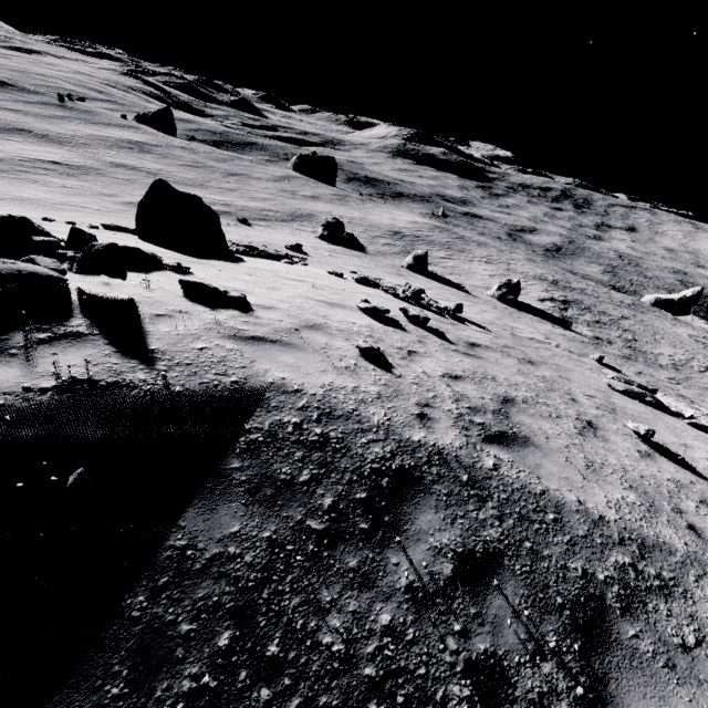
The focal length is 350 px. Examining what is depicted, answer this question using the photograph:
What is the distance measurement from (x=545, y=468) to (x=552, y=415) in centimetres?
261

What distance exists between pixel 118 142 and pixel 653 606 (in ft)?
293

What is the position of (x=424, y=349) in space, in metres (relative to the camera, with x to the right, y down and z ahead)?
(1.67, -0.12, 8.43)

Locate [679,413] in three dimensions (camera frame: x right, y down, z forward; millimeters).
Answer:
(11137, 2023, 12102)

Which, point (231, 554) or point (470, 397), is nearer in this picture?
point (231, 554)

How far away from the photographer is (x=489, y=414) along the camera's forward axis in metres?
6.09

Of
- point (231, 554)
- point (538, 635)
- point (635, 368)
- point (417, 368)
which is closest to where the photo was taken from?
point (231, 554)

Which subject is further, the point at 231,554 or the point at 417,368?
the point at 417,368

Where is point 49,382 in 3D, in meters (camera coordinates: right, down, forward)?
(-2.90, 0.27, 3.37)

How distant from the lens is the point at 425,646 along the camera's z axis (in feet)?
9.23

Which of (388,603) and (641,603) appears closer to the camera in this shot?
(388,603)

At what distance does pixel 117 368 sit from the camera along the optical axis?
3.83 meters

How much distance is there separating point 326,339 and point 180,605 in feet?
15.5

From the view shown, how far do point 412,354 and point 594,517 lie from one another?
4205 millimetres

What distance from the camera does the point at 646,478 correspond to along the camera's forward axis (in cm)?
604

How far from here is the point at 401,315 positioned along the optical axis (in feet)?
37.4

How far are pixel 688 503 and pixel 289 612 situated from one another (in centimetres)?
659

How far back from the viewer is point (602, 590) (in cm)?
366

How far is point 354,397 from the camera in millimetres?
4875

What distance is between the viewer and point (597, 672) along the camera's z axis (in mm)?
3012

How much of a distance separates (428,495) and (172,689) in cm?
266

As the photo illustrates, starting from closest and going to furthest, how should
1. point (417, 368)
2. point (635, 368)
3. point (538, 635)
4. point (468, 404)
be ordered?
point (538, 635) < point (468, 404) < point (417, 368) < point (635, 368)

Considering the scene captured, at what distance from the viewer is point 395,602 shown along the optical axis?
2.99 meters
